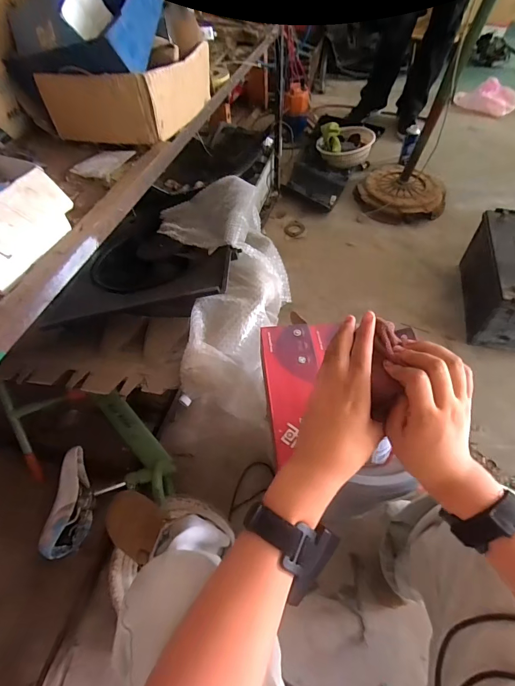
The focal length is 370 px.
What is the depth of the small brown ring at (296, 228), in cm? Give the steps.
Endpoints: (283, 229), (305, 229)
True size ~ 8.8 cm
Size in pixels = 305 - 283 = 22 px
Depth = focal length * true size / size in pixels = 370 * 8.8 / 22 = 148.0 cm
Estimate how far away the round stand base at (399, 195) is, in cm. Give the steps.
Endpoints: (354, 195), (446, 195)
True size ~ 38.0 cm
Size in pixels = 446 - 354 = 92 px
Depth = focal length * true size / size in pixels = 370 * 38.0 / 92 = 152.8 cm
